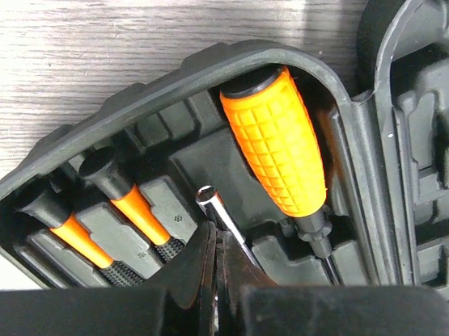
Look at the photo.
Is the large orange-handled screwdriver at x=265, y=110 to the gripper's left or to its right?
Should be right.

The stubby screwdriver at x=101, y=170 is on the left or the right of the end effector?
Confirmed: left.

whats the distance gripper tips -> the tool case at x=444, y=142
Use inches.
My estimate: 3.9in.

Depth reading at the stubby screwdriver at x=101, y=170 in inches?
It's roughly 5.0in from the lens.

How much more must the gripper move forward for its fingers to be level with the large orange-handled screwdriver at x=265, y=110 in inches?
Estimated 0.4in.

